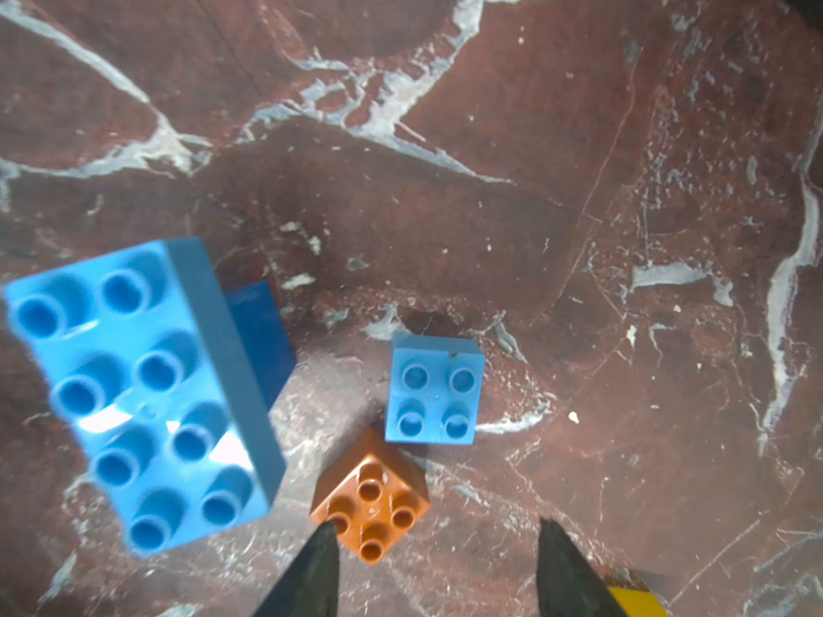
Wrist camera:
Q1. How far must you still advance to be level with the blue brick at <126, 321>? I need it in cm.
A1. Approx. 0.9 centimetres.

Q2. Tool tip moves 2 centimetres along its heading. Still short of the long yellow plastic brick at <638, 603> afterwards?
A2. Yep.

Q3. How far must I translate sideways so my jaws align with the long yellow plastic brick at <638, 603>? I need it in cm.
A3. About 9.4 centimetres right.

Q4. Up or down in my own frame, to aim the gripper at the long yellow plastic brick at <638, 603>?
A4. Go down.

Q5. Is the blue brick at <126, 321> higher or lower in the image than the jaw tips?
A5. In the image, the blue brick at <126, 321> appears higher than the jaw tips.

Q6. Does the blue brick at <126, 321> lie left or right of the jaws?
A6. The blue brick at <126, 321>? left.

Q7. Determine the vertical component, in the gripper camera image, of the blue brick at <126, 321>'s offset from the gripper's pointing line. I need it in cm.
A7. Target offset 5.1 centimetres up.

